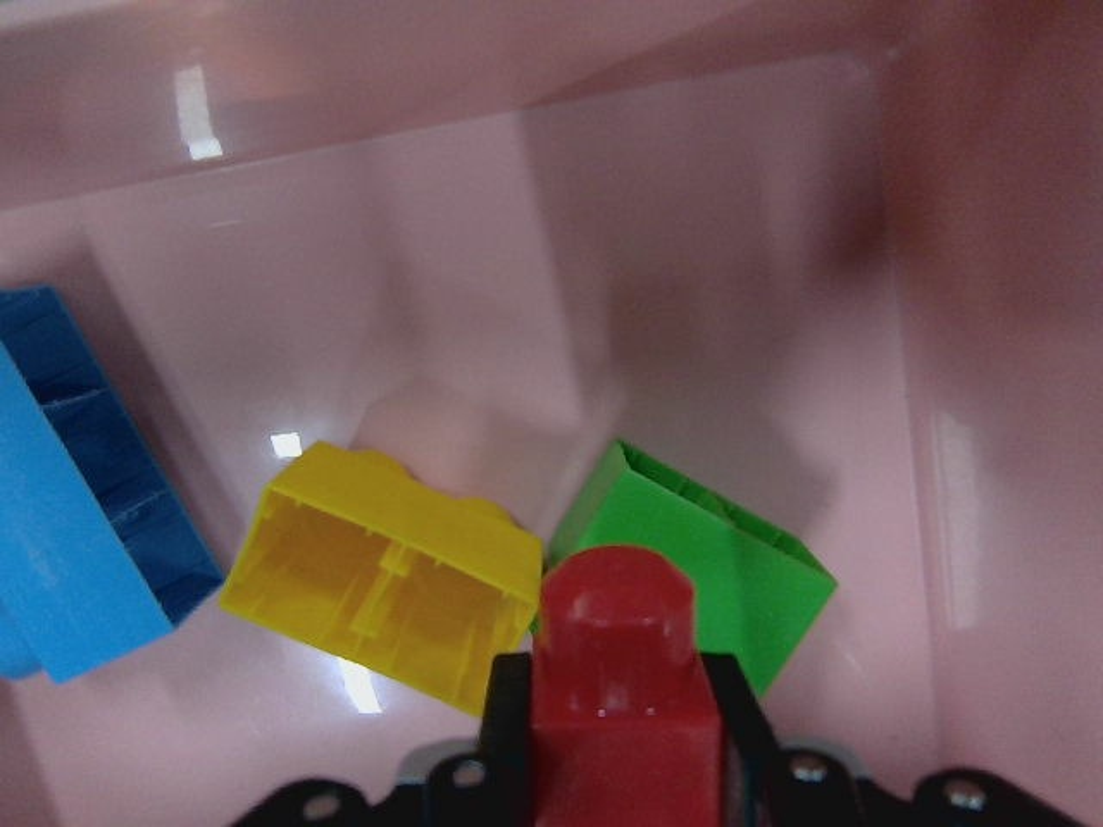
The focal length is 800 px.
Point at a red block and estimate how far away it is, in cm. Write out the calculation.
Position in the image: (626, 719)
Edge pixels: (533, 686), (709, 686)
Apparent span = 709 − 533 = 176 px
Actual span ≈ 3.0 cm
Distance = focal length × actual span / apparent span = 800 × 3.0 / 176 = 13.6 cm
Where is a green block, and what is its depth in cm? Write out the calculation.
Position in the image: (764, 586)
Edge pixels: (581, 493), (805, 633)
Apparent span = √((805 − 581)² + (633 − 493)²) = 264 px
Actual span ≈ 6.4 cm
Distance = focal length × actual span / apparent span = 800 × 6.4 / 264 = 19.4 cm
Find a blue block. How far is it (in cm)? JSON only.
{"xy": [105, 560], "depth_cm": 18.8}
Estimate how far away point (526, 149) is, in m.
0.201
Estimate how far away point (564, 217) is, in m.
0.204
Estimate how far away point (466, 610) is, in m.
0.183
